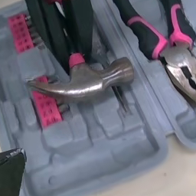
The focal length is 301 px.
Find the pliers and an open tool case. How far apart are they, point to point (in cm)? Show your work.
Pliers: at (183, 63), depth ≈ 24.9 cm
Open tool case: at (90, 165), depth ≈ 23.8 cm
Difference in the image plane ≈ 11.3 cm
Depth difference = 24.9 - 23.8 = 1.1 cm
Total distance = √(difference in the image plane² + depth difference²) = √(11.3² + 1.1²) = 11.4 cm
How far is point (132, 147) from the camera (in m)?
0.237
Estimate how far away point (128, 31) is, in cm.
27.1
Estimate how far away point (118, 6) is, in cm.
28.3
